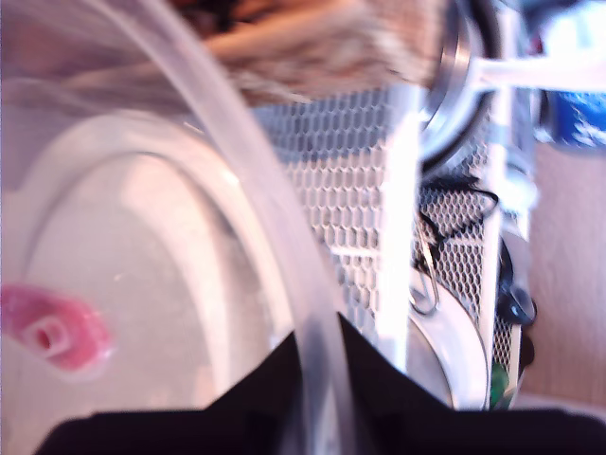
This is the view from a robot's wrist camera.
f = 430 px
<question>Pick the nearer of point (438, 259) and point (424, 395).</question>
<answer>point (424, 395)</answer>
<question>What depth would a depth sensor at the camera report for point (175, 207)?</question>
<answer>5.8 in</answer>
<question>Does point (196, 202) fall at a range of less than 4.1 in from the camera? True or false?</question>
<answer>false</answer>
